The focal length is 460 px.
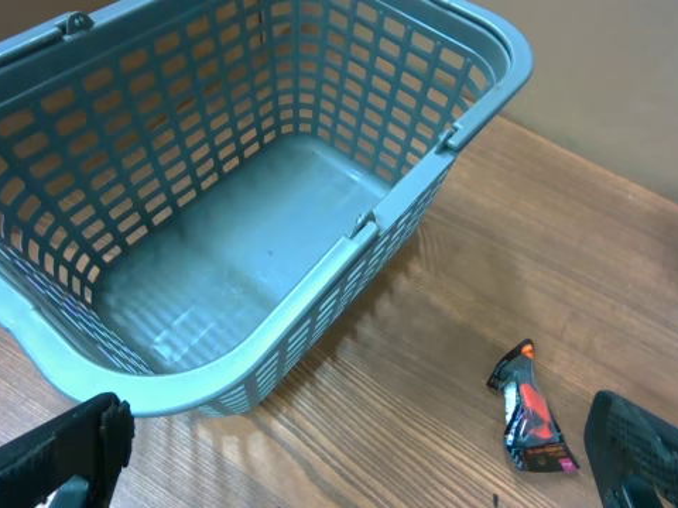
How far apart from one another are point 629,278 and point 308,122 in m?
0.489

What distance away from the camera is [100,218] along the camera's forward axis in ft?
1.554

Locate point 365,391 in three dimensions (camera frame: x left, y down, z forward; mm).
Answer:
(-29, 151, 502)

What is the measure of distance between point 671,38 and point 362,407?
0.597m

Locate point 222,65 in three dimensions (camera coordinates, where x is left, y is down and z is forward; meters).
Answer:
(0.124, -0.200, 0.491)

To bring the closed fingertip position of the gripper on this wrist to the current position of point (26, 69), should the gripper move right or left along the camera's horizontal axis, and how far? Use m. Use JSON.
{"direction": "left", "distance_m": 0.234}

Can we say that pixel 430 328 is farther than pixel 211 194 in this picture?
No

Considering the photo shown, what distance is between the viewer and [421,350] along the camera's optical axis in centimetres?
53.1

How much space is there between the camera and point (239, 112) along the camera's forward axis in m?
0.554

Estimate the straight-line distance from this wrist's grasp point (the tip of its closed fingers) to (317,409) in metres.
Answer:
0.416

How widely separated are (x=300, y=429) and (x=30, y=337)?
0.310 metres

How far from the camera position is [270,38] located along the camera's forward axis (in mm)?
523

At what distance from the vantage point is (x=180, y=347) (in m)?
0.491

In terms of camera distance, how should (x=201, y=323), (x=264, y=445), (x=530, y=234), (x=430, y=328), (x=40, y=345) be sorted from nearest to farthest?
(x=40, y=345)
(x=264, y=445)
(x=201, y=323)
(x=430, y=328)
(x=530, y=234)

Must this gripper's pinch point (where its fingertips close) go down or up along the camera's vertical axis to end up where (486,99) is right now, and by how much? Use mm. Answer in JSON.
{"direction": "up", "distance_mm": 151}

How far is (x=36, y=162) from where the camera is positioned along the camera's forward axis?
386mm

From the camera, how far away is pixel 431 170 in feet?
1.021

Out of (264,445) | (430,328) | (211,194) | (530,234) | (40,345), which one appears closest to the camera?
(40,345)

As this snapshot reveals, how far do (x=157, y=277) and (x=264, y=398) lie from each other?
0.631 ft

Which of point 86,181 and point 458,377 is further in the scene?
point 458,377

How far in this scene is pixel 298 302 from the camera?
244mm

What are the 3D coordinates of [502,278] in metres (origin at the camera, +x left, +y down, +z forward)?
(-0.214, 0.033, 0.592)

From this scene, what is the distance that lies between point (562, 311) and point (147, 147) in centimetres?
52.4

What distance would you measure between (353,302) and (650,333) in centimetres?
38.2

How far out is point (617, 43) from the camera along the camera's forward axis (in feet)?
1.964

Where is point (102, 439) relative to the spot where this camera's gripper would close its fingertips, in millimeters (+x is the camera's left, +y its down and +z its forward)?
(48, 1, -7)

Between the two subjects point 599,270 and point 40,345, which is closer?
point 40,345
